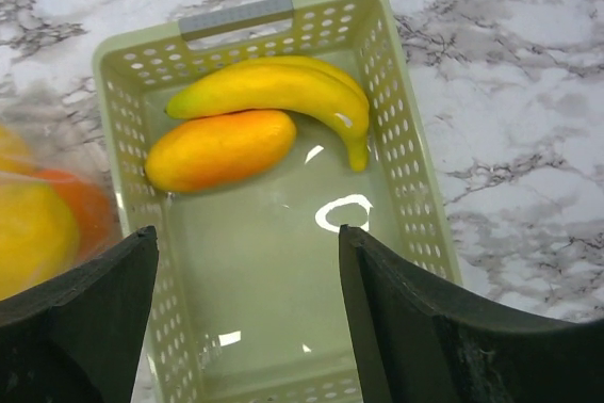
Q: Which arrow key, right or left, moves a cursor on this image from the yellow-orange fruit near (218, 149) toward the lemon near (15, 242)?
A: left
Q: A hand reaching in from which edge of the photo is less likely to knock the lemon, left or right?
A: right
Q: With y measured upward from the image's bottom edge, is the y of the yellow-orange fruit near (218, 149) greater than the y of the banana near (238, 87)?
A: no
